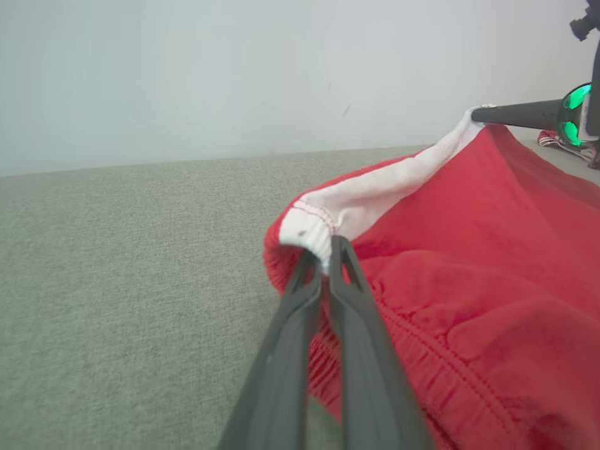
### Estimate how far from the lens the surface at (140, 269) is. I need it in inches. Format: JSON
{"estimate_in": 7}

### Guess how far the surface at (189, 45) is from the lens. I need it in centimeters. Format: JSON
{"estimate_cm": 39}

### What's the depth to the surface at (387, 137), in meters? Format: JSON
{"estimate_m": 0.55}

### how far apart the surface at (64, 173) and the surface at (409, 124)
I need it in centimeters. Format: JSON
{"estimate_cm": 50}

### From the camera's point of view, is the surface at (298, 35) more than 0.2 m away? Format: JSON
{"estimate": true}

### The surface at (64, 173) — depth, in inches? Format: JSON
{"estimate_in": 11}

